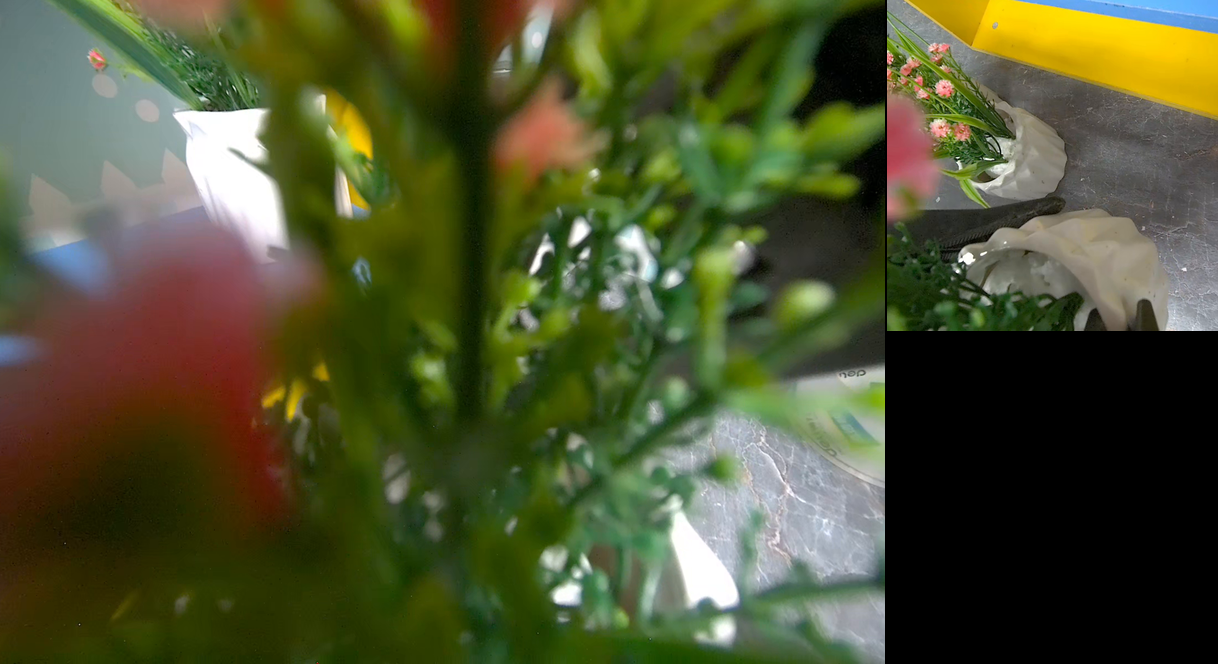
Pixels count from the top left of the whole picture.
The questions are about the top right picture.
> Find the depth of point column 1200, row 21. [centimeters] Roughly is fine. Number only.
14
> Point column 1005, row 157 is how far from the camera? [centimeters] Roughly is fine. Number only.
28
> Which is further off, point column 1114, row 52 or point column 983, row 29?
point column 983, row 29
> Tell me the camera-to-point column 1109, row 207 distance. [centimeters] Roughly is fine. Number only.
29
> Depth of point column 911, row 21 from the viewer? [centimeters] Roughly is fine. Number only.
56
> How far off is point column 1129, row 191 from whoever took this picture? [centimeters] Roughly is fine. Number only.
28
